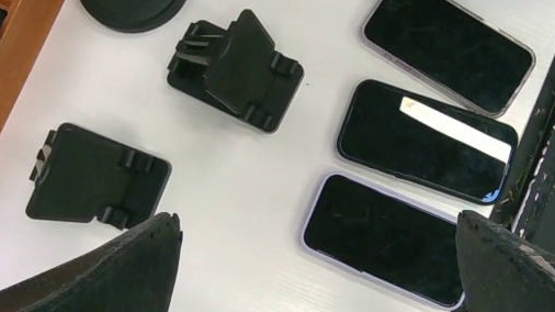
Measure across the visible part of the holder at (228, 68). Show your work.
Real size ≈ 10.7 cm
Opposite edges: (185, 36), (296, 89)
Size in the image = √((296 - 185)² + (89 - 36)²) = 123 px
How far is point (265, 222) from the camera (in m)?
0.43
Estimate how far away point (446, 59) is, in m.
0.43
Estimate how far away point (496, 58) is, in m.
0.42
